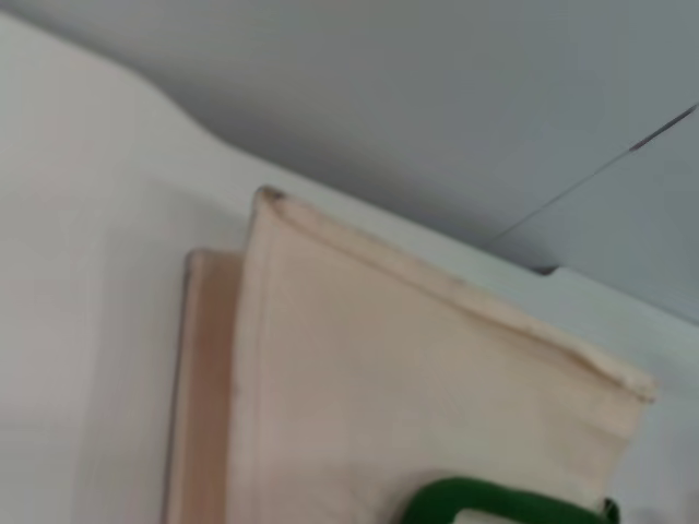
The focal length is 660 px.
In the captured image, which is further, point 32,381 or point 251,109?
point 251,109

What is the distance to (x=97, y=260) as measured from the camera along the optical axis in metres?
0.272

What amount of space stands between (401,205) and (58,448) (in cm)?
29.7

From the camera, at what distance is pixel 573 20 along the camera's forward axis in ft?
1.184

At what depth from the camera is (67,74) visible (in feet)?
1.026

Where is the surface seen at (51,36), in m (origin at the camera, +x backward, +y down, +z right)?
(-0.318, -0.108, -0.137)

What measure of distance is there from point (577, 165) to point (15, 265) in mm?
365

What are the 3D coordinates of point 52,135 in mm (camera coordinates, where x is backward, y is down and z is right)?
(-288, -55, -124)

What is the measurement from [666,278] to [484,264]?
0.860 feet

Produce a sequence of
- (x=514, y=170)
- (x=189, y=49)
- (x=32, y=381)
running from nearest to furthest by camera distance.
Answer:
1. (x=32, y=381)
2. (x=189, y=49)
3. (x=514, y=170)

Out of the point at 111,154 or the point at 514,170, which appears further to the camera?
the point at 514,170

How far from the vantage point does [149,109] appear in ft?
1.097

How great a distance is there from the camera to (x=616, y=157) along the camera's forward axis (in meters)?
0.467

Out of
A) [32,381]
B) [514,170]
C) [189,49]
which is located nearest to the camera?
[32,381]

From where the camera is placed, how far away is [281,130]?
0.392 meters

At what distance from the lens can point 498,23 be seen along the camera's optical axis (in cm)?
35.4

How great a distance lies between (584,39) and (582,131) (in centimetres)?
7.8

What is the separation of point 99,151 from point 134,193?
2.4 centimetres

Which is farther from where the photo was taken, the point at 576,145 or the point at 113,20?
the point at 576,145

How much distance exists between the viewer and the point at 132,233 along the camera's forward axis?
0.948 ft

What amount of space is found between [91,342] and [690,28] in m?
0.357

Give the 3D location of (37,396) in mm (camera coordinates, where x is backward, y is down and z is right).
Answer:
(-234, 46, -106)

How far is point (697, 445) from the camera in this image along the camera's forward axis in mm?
585
